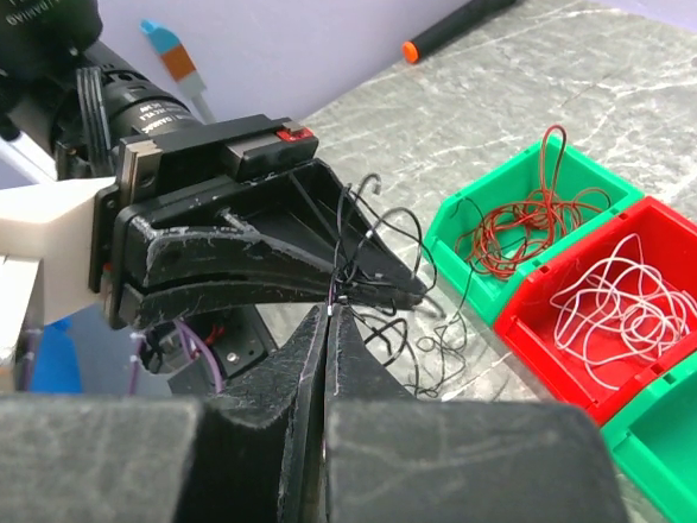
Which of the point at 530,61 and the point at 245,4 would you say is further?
the point at 530,61

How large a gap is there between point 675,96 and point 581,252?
338 millimetres

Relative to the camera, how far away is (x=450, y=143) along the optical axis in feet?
2.105

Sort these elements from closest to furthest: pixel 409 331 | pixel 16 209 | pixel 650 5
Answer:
pixel 16 209, pixel 409 331, pixel 650 5

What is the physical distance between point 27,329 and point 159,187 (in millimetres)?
60

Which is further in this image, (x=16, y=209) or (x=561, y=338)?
(x=561, y=338)

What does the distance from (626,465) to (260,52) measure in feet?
2.223

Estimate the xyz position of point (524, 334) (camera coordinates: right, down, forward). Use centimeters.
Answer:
(15.6, 6.5, 41.4)

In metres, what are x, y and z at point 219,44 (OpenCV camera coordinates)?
(-0.186, -0.311, 0.663)

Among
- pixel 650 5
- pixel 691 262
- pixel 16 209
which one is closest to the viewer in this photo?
pixel 16 209

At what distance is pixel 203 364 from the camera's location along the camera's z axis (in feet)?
1.747

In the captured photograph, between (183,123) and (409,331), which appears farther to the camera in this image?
(409,331)

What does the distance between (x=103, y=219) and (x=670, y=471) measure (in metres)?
0.388

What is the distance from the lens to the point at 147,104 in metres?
0.192

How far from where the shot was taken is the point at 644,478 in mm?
336

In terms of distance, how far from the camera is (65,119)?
0.640 ft

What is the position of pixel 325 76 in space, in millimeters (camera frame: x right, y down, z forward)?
(-38, -310, 781)

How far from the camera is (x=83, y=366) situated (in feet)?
1.908

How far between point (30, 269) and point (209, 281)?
5.8 cm

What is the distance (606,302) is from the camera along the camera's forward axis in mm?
414

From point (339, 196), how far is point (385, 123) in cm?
52.5

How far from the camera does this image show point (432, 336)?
1.586 feet

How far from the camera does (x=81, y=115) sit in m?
0.189
